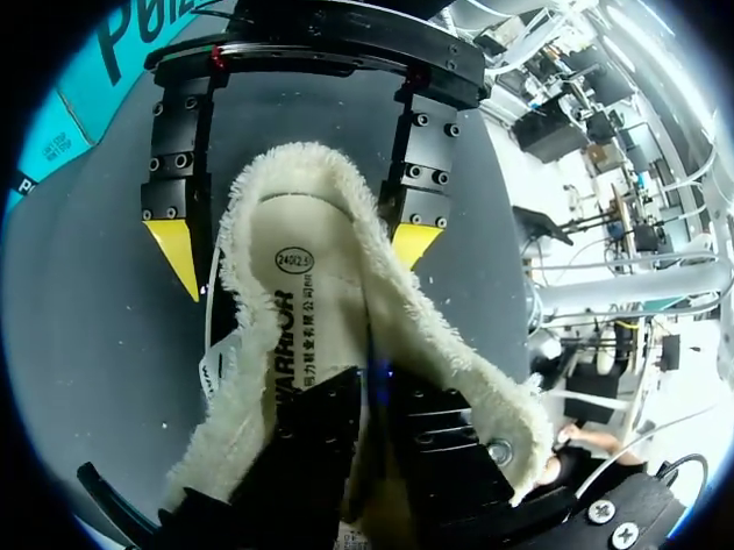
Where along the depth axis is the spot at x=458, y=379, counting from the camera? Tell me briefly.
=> Estimated at 70mm.
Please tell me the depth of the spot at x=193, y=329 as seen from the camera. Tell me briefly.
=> Estimated at 99mm.
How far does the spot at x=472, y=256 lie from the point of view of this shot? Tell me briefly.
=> Maybe 175mm.
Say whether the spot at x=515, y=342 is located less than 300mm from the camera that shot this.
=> yes
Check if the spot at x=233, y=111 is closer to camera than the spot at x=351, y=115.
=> yes
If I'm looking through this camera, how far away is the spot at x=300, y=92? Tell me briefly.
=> 140mm or so.
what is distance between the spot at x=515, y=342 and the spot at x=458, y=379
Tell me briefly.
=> Approximately 156mm.
